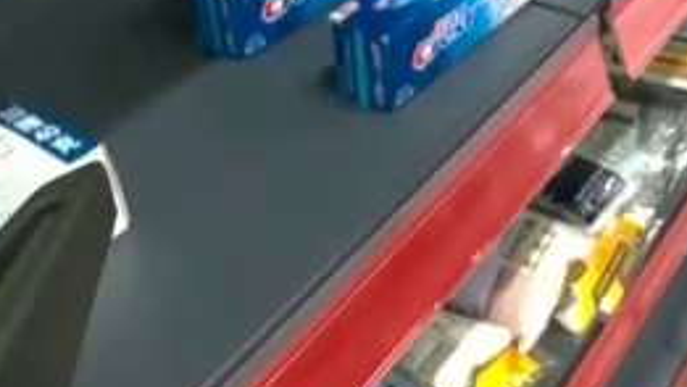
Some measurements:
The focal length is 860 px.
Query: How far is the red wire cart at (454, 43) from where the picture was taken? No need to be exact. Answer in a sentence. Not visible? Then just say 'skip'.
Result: skip
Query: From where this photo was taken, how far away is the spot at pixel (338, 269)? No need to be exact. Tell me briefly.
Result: Close to 318 mm.
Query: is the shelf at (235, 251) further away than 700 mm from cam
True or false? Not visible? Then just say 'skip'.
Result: false
